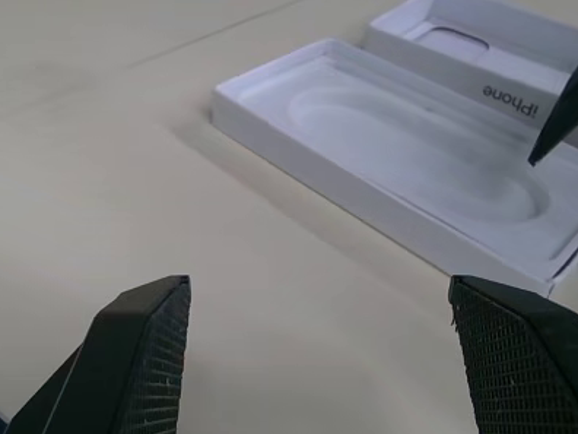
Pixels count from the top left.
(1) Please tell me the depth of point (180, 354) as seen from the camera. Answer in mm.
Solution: Looks like 93 mm.
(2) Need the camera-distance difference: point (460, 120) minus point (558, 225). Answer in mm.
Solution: That's about 56 mm.
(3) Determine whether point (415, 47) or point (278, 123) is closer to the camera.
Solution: Point (278, 123) is closer.
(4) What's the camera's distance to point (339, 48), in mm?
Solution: It's 320 mm away.
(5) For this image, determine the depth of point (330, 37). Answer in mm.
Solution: About 349 mm from the camera.
